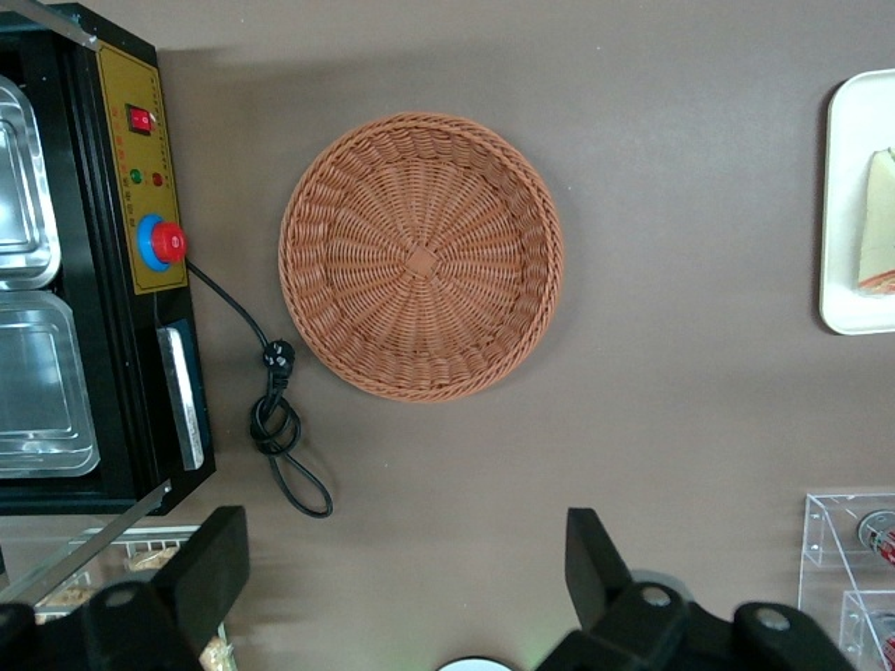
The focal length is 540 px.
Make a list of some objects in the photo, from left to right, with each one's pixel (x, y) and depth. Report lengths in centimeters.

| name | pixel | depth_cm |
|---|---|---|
| black toaster oven | [102, 406] | 52.0 |
| round wicker basket | [421, 256] | 59.0 |
| clear plastic container | [848, 587] | 65.4 |
| white rectangular plate | [862, 113] | 54.8 |

